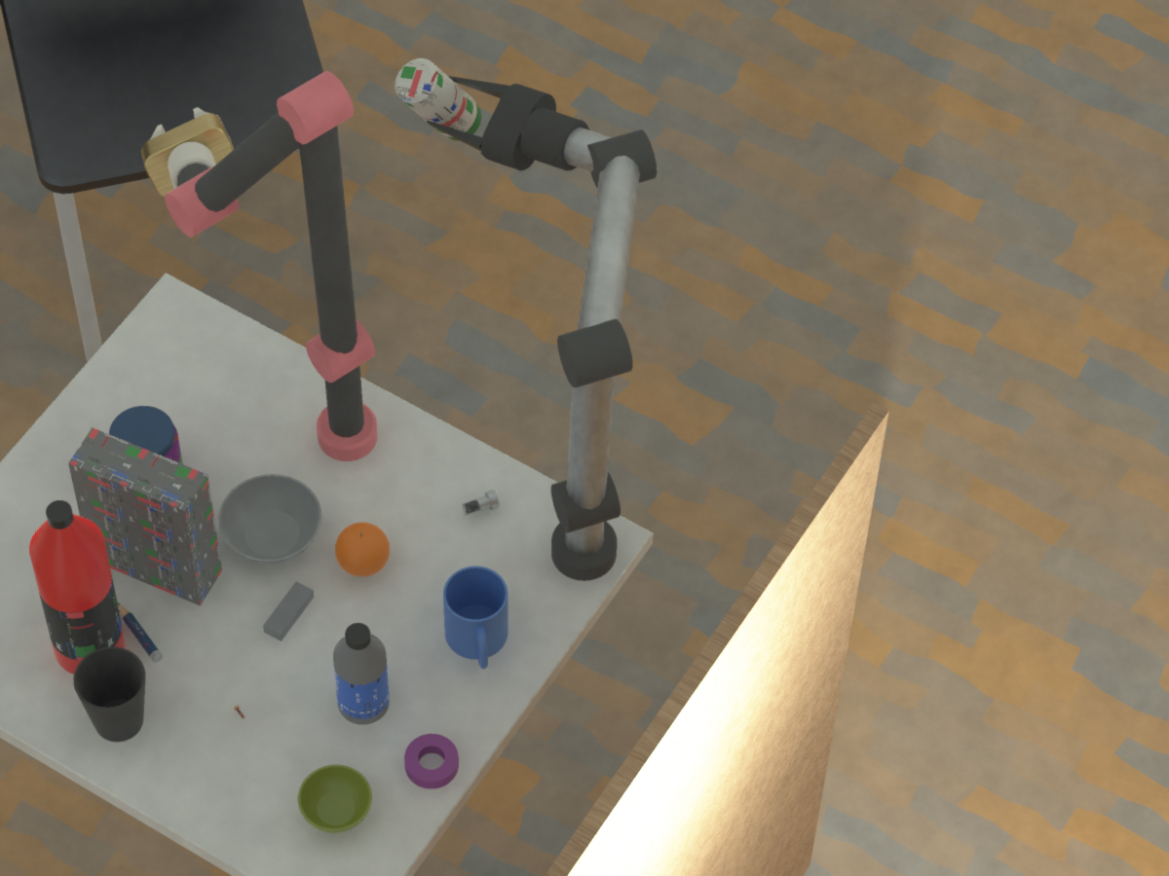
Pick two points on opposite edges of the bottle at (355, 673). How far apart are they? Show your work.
Actual span ≈ 6.1 cm
Endpoints: (335, 675), (387, 671)
Apparent span = sqrt((387 - 335)^2 + (675 - 671)^2) = 52 px
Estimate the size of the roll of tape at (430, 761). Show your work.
Actual span ≈ 6.4 cm
Endpoints: (404, 761), (458, 761)
Apparent span = 458 - 404 = 54 px
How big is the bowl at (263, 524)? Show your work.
Actual span ≈ 12.1 cm
Endpoints: (236, 552), (304, 484)
Apparent span = sqrt((304 - 236)^2 + (552 - 484)^2) = 96 px
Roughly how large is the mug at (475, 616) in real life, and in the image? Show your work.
Actual span ≈ 11.6 cm
Endpoints: (475, 565), (475, 659)
Apparent span = 659 - 565 = 94 px
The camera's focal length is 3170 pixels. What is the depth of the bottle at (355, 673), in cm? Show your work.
Depth = focal length * actual span / apparent span = 3170 * 6.1 / 52 = 371.9 cm
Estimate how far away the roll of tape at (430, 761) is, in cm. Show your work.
Depth = focal length * actual span / apparent span = 3170 * 6.4 / 54 = 375.7 cm
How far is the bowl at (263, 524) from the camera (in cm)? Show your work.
Depth = focal length * actual span / apparent span = 3170 * 12.1 / 96 = 399.6 cm
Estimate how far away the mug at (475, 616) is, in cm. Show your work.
Depth = focal length * actual span / apparent span = 3170 * 11.6 / 94 = 391.2 cm
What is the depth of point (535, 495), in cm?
403.8
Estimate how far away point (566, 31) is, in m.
5.34
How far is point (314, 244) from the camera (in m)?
3.72
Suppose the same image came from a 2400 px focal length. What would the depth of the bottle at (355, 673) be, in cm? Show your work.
Depth = focal length * actual span / apparent span = 2400 * 6.1 / 52 = 281.5 cm
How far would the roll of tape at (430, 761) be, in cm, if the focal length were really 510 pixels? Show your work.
Depth = focal length * actual span / apparent span = 510 * 6.4 / 54 = 60.4 cm
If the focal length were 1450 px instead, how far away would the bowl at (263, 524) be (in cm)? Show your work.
Depth = focal length * actual span / apparent span = 1450 * 12.1 / 96 = 182.8 cm
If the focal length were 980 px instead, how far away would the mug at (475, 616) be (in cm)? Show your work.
Depth = focal length * actual span / apparent span = 980 * 11.6 / 94 = 120.9 cm
